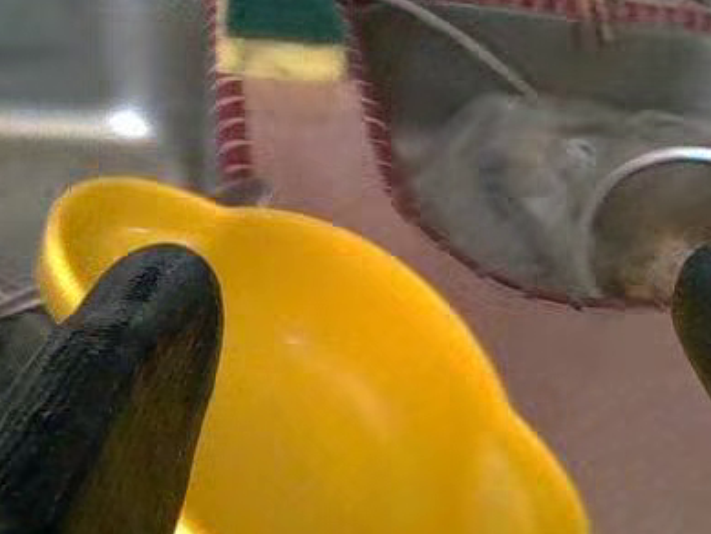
How far does the spot at pixel (598, 355) lie from the point of view of this shot?

0.292 m or so.

At what distance from the camera does the spot at pixel (591, 395) appear?

Looks like 0.277 m.

Would the spot at pixel (589, 19) be farther from the viewpoint than the spot at pixel (618, 480)? Reply YES or NO.

YES.

How far into the scene is the spot at pixel (196, 342), counting from the camera?

It's 0.091 m away.

In this picture, how far from the camera is the spot at pixel (353, 192)?

Depth: 0.341 m.

